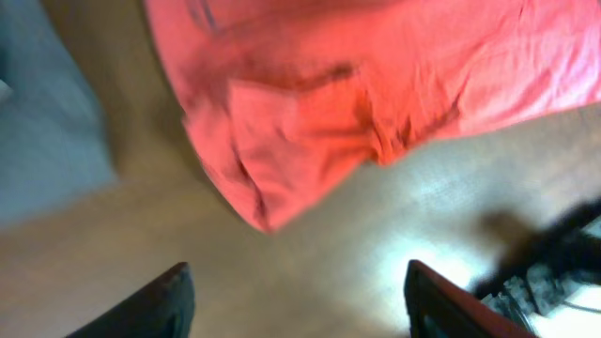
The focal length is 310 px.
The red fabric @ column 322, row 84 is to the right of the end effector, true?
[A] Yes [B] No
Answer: [A]
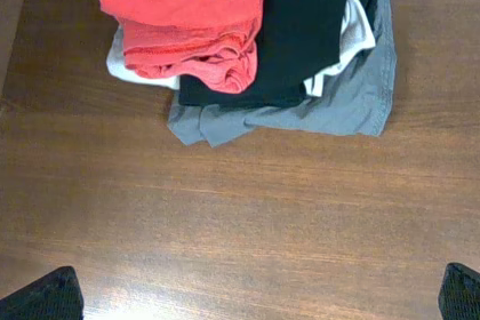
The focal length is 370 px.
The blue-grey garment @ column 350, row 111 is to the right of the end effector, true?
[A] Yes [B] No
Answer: [A]
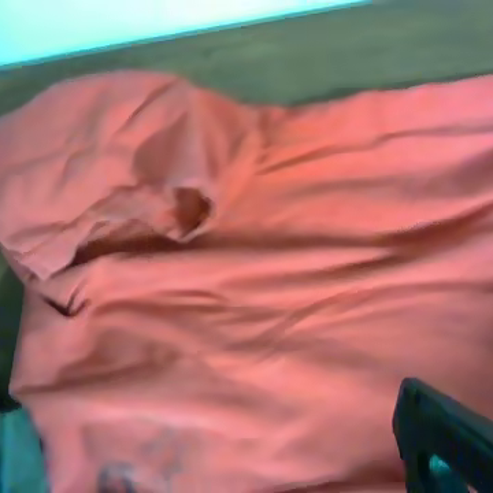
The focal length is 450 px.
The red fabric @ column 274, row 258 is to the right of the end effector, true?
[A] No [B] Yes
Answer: [B]
